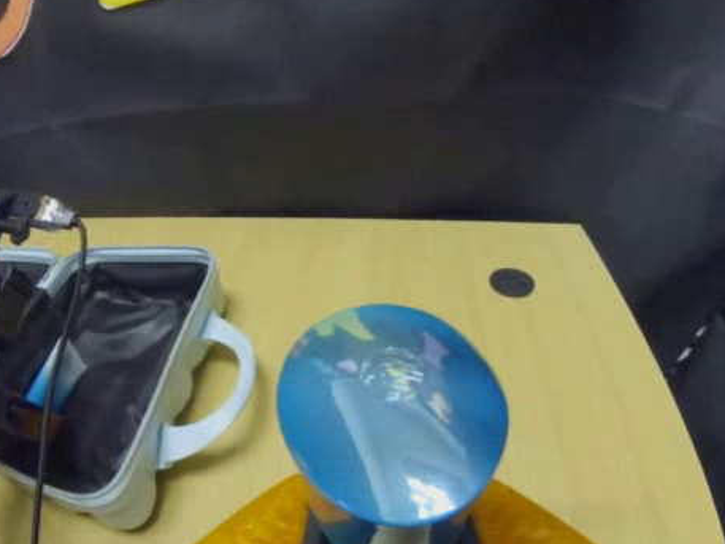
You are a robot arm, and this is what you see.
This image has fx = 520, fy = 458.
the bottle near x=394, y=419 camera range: 7.8 cm
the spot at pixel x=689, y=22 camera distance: 55.9 cm
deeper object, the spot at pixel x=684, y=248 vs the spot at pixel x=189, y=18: The spot at pixel x=684, y=248
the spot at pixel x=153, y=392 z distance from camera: 44.5 cm
